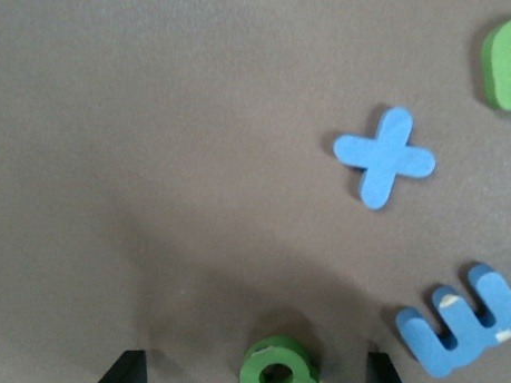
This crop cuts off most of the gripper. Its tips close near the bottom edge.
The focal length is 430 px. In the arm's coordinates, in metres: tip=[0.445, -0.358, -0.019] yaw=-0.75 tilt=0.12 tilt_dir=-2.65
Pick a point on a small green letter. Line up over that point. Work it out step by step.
Small green letter: at (277, 381)
Going straight down, the gripper lands at: (255, 381)
Error right in the picture ≈ 0.009 m
Error up in the picture ≈ 0.008 m
Picture right, in the arm's axes = (cos(yaw), sin(yaw)) = (cos(-0.75), sin(-0.75)) = (0.732, -0.682)
Picture up, in the arm's axes = (-sin(yaw), cos(yaw)) = (0.682, 0.732)
Move = error right · picture right + error up · picture up = 0.009 · (0.732, -0.682) + 0.008 · (0.682, 0.732) = (0.012, 0.000) m
Goal = tip + move = (0.445, -0.358) + (0.012, 0.000) = (0.457, -0.358) m
Distance to move = √(0.012² + 0.000²) = 0.012 m
Lined up to begin with (within 0.02 m)? 0.012 < 0.02, so yes
